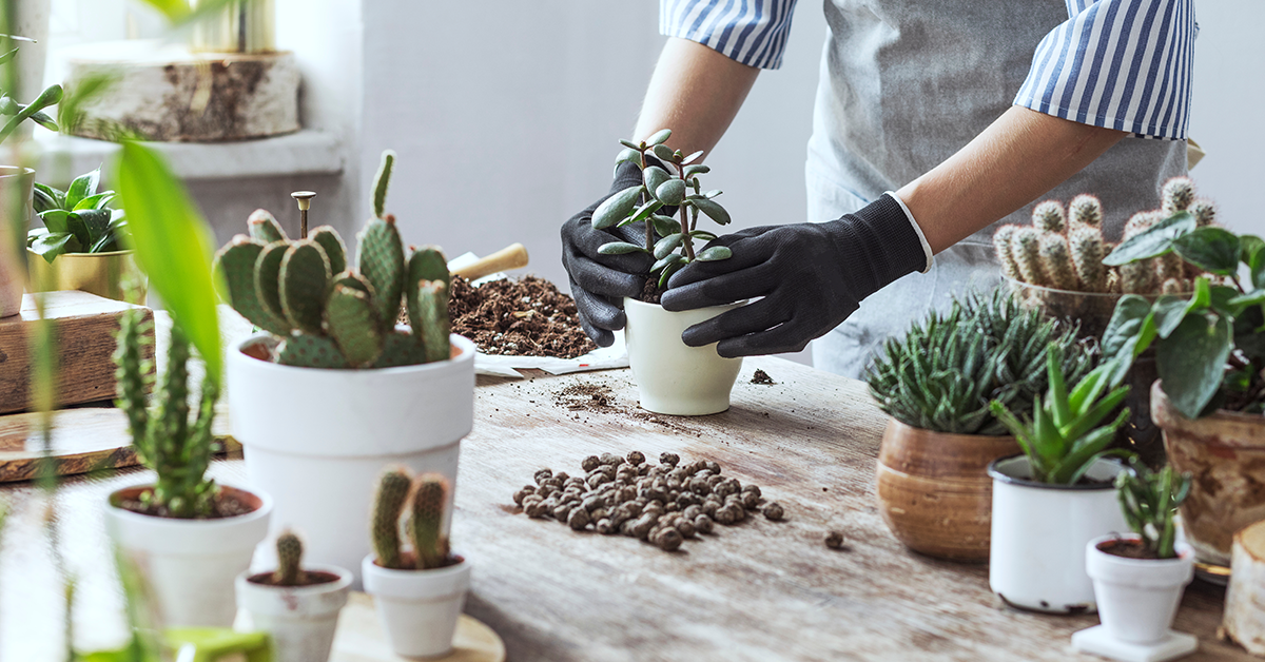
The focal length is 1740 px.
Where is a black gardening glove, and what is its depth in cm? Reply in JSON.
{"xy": [796, 278], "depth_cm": 144.0}
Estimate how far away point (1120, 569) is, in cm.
93.0
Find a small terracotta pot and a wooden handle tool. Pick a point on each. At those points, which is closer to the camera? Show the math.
Small terracotta pot: pixel (938, 489), depth ~ 104.5 cm
Wooden handle tool: pixel (495, 263), depth ~ 192.4 cm
Compare the depths: 104.5 < 192.4
Answer: small terracotta pot
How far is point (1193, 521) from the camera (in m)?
1.025
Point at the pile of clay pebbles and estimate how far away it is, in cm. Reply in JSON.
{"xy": [643, 499], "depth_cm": 116.4}
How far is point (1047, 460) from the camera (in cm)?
98.2
